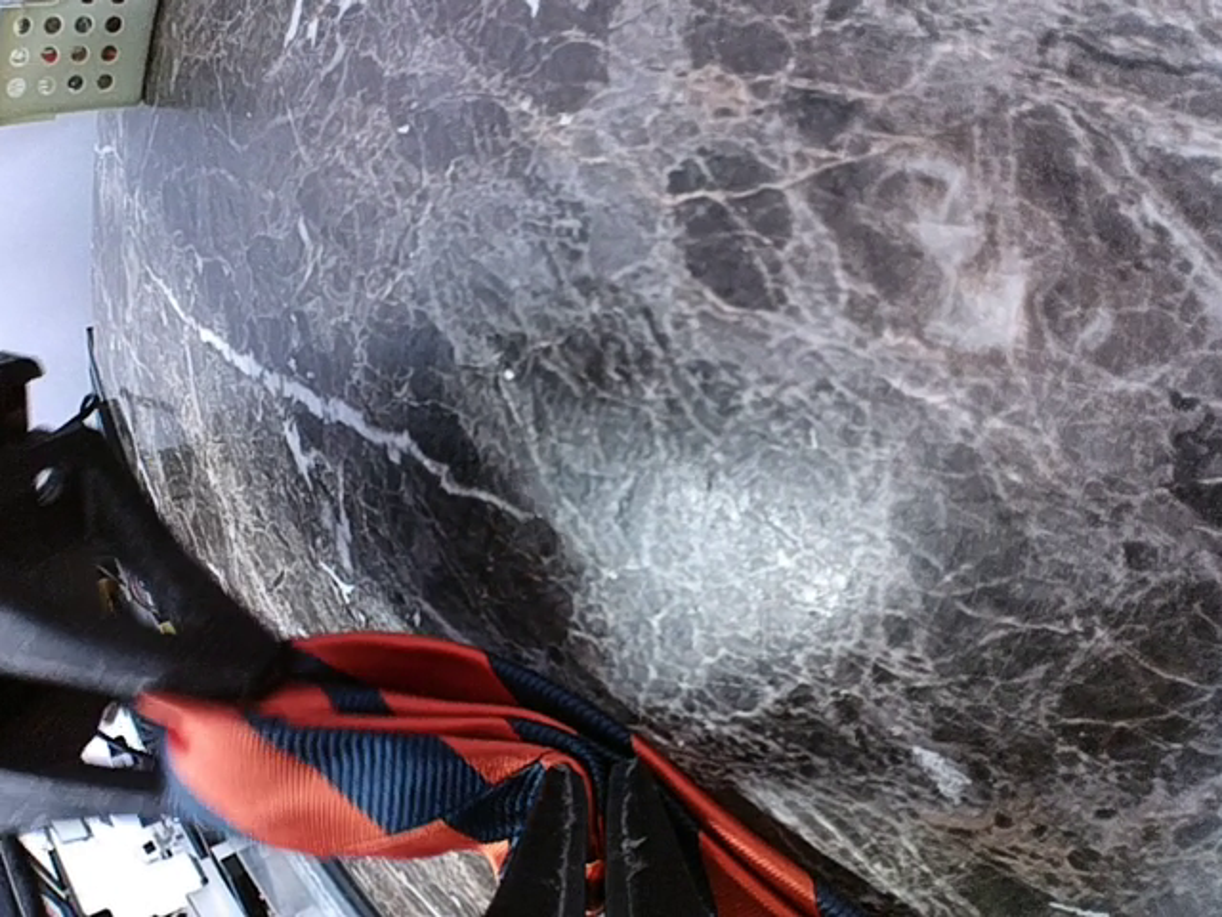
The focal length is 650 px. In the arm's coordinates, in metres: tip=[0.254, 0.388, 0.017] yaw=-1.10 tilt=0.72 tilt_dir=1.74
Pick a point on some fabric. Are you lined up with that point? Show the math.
Fabric: at (401, 746)
Where the gripper would land, going straight down: (595, 791)
Offset right in the picture ~ -0.020 m
Offset up in the picture ~ 0.010 m
Picture right, in the arm's axes = (cos(yaw), sin(yaw)) = (cos(-1.10), sin(-1.10)) = (0.454, -0.891)
Picture up, in the arm's axes = (-sin(yaw), cos(yaw)) = (0.891, 0.454)
Move = offset right * picture right + offset up * picture up = -0.020 * (0.454, -0.891) + 0.010 * (0.891, 0.454) = (0.000, 0.022) m
New position = tip + move = (0.254, 0.388) + (0.000, 0.022) = (0.254, 0.410) m
Length of the move = sqrt(0.000**2 + 0.022**2) = 0.022 m
Lined up (within 0.02 m)? 0.022 >= 0.02, so no
